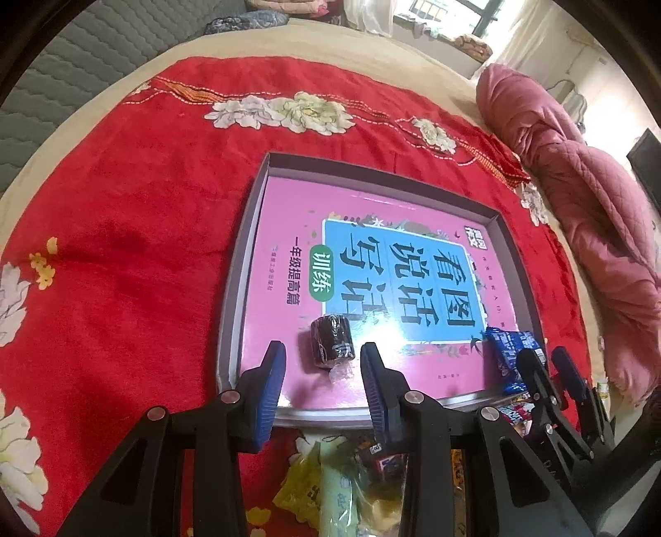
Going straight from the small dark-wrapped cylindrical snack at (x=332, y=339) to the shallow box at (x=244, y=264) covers 3.2 in.
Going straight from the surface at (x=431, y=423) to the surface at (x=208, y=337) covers 5.7 in.
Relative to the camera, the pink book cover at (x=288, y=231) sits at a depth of 8.3 in.
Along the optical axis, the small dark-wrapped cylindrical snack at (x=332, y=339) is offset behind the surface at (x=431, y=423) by 3.6 in.
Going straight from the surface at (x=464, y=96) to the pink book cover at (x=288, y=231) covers 39.9 in.
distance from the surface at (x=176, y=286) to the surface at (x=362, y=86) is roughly 18.8 in
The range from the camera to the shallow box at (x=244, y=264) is 7.0 in.
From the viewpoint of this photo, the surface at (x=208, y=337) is 6.2 in away.
